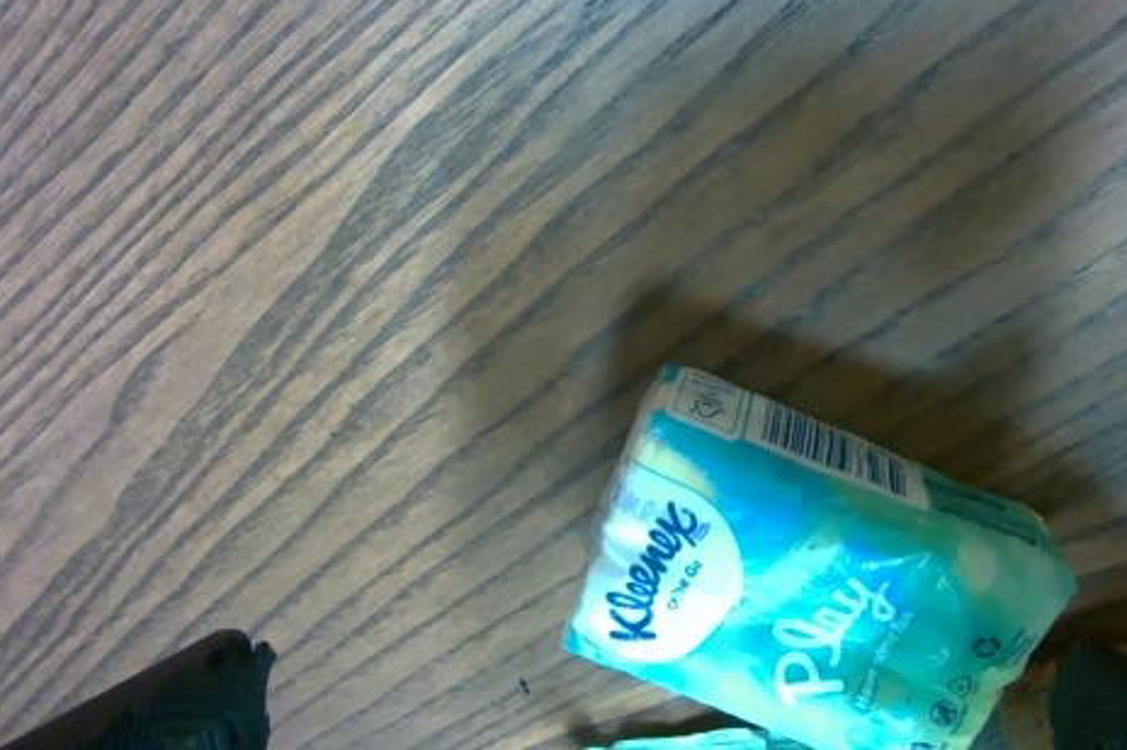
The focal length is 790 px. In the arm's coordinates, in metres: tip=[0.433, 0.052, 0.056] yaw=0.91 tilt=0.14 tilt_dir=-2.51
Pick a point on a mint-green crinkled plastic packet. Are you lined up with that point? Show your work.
Mint-green crinkled plastic packet: at (822, 588)
Going straight down, the gripper lands at: (706, 524)
Error right in the image ≈ 0.019 m
Error up in the image ≈ -0.010 m
Image right, in the arm's axes = (cos(yaw), sin(yaw)) = (cos(0.91), sin(0.91)) = (0.614, 0.790)
Image up, in the arm's axes = (-sin(yaw), cos(yaw)) = (-0.790, 0.614)
Move = error right × image right + error up × image up = 0.019 × (0.614, 0.790) + (-0.010) × (-0.790, 0.614) = (0.020, 0.009) m
Goal = tip + move = (0.433, 0.052) + (0.020, 0.009) = (0.453, 0.061) m
Distance to move = √(0.020² + 0.009²) = 0.022 m
Lined up (within 0.02 m)? 0.022 ≥ 0.02, so no
